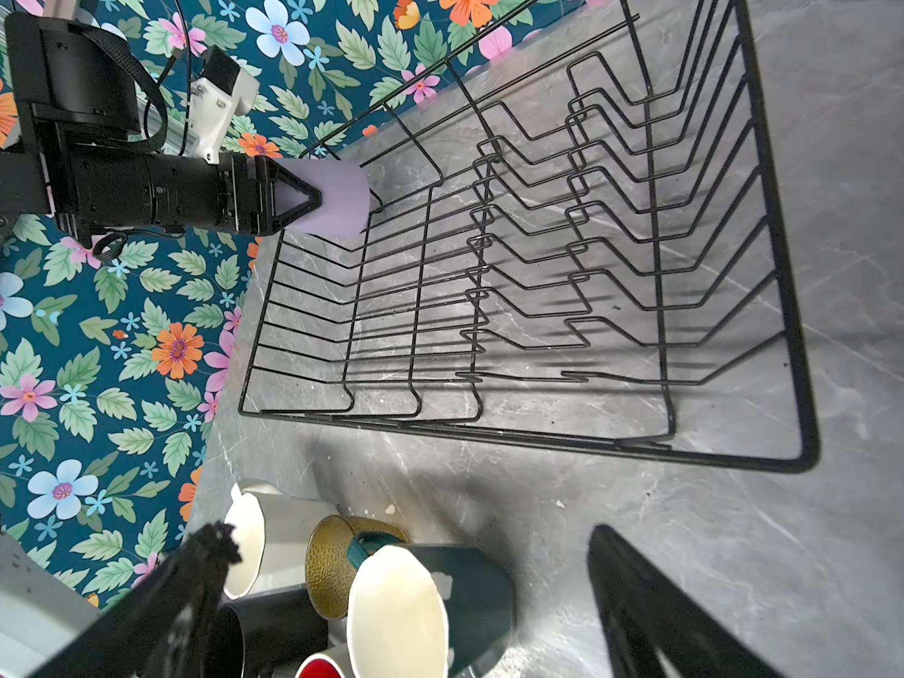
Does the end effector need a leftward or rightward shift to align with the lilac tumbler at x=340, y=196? left
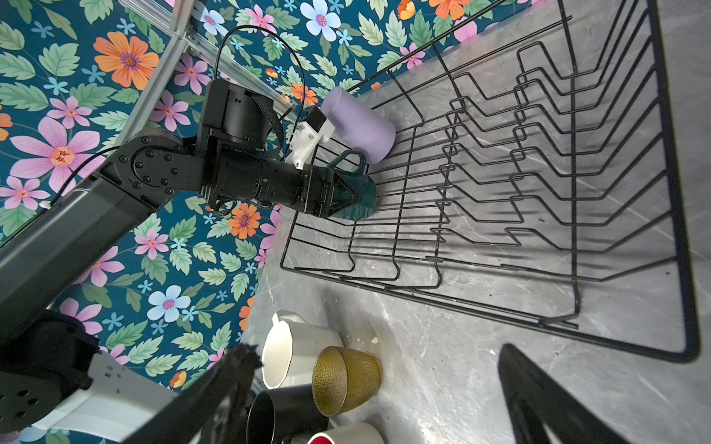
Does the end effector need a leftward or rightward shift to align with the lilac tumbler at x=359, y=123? left
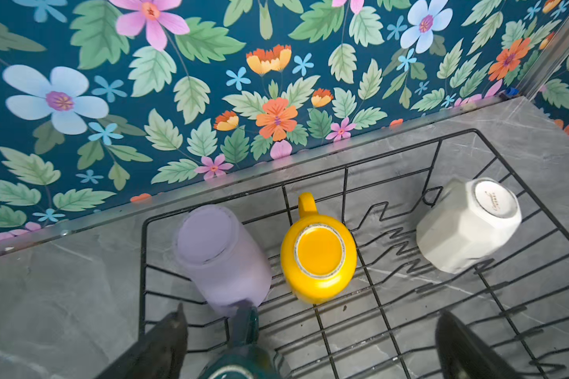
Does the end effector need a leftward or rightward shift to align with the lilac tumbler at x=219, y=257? left
